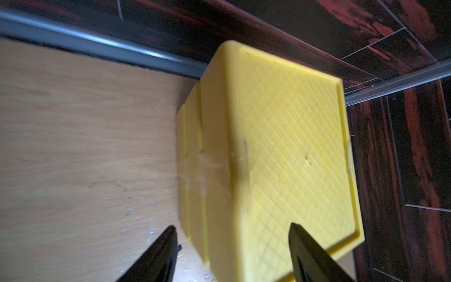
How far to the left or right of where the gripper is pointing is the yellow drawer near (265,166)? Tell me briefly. Looks like 29 millimetres right.
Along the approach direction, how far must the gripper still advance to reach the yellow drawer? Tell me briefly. The yellow drawer is 49 millimetres ahead.
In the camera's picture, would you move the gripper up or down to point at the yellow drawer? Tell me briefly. Go up to aim at the yellow drawer.
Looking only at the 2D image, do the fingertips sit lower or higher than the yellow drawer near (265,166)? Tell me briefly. In the 2D image, the fingertips appear lower than the yellow drawer near (265,166).
